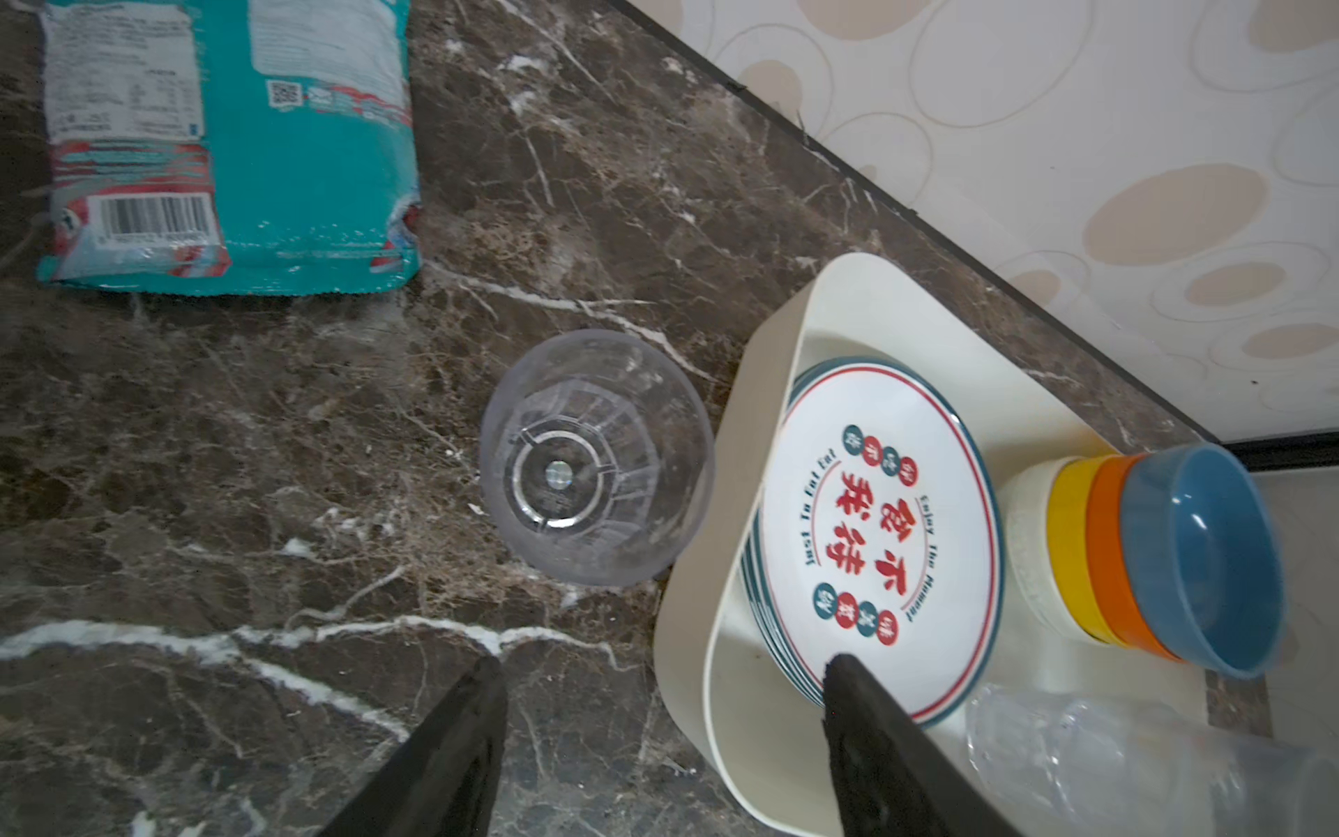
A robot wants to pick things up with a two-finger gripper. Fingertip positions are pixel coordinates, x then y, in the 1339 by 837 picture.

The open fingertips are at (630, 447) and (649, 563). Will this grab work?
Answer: No

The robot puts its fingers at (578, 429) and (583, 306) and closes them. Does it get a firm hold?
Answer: Yes

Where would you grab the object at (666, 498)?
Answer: [[471, 587], [555, 485]]

